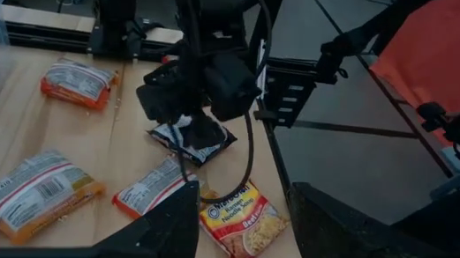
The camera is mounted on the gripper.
> gripper pushed 11 cm where it points... still short of the orange-yellow Maruchan beef packet at (20,202)?
1. No 2. Yes
2. Yes
> How much should the hand move in the plane perpendicular to the gripper's axis to point right at the orange-yellow Maruchan beef packet at (20,202)?
1. left by 28.6 cm; up by 14.9 cm 2. right by 28.6 cm; up by 14.9 cm 3. left by 28.6 cm; down by 14.9 cm 4. right by 28.6 cm; down by 14.9 cm
3. left by 28.6 cm; down by 14.9 cm
